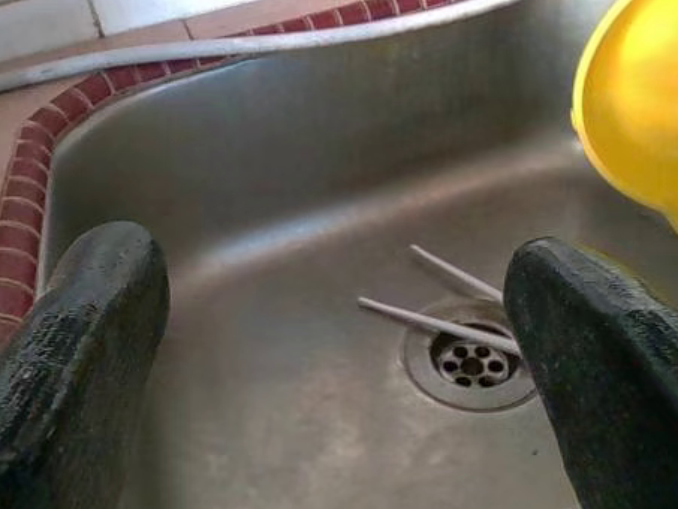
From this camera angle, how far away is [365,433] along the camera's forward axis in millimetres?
332

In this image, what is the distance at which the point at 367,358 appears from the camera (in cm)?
37.0

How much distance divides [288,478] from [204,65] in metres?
0.24

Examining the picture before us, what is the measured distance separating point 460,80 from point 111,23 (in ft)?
0.80

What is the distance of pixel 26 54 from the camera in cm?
39.6

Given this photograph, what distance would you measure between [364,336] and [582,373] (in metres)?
0.30

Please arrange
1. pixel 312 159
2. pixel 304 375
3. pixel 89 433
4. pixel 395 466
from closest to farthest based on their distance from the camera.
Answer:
pixel 89 433, pixel 395 466, pixel 304 375, pixel 312 159

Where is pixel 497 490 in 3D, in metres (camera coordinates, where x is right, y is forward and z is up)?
(0.077, 0.303, -0.116)

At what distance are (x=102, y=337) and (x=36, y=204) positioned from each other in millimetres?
216

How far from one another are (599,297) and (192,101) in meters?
0.32

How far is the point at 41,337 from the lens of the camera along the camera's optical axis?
0.07 meters

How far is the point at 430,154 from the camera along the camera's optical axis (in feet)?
1.46

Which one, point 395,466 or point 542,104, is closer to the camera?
point 395,466

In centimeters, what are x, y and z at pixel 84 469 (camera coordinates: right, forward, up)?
(-2.8, 6.5, -2.3)

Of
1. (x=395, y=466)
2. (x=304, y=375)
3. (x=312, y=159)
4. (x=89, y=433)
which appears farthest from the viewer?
(x=312, y=159)

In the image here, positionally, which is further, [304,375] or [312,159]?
[312,159]

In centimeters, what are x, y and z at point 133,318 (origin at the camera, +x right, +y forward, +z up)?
(-2.8, 8.1, -0.9)

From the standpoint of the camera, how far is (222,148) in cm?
38.5

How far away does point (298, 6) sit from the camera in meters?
0.41

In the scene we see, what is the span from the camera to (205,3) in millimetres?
421

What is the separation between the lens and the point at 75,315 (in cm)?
7.0

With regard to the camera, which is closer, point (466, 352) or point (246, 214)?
point (466, 352)

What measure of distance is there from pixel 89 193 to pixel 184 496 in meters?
0.17
